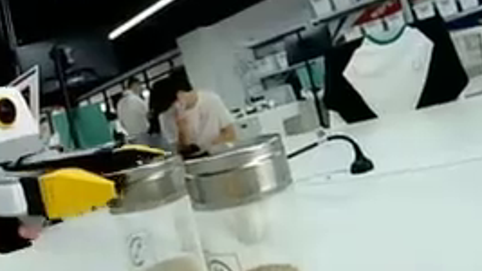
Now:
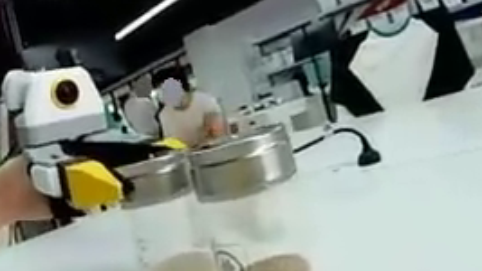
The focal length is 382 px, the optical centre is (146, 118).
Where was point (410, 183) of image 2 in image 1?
[403, 191]
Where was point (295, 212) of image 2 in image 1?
[288, 221]
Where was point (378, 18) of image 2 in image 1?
[372, 26]
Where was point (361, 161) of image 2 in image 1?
[354, 169]
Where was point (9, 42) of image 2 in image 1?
[4, 39]
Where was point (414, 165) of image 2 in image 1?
[407, 174]
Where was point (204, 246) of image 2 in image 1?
[197, 253]
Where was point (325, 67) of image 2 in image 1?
[319, 72]
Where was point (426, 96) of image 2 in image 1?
[420, 104]
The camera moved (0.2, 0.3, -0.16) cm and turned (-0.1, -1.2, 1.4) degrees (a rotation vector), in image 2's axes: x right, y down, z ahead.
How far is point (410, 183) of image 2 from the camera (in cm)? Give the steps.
Same point in image 1: (403, 191)
Lens distortion: too large to triangulate
Estimated depth: about 35.2 cm
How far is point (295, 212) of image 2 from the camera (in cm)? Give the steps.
Same point in image 1: (288, 221)
Lens distortion: too large to triangulate
Estimated depth: about 17.6 cm
